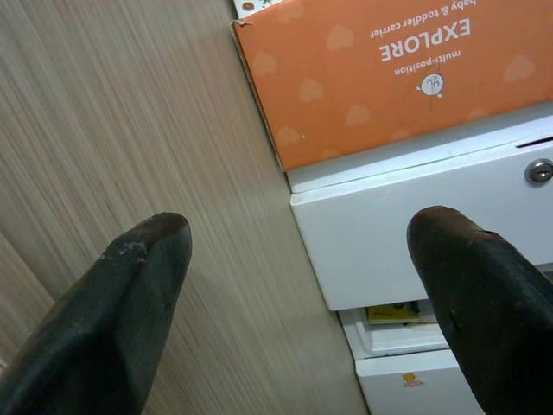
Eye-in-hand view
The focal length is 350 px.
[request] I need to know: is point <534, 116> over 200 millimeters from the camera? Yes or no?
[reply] Yes
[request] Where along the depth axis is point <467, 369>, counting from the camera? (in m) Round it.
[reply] 0.07
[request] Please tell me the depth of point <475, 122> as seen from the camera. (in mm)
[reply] 281
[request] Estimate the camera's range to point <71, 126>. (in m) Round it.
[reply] 0.10
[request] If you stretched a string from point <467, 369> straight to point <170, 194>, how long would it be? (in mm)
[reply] 114
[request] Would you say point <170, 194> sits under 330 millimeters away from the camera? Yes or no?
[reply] Yes
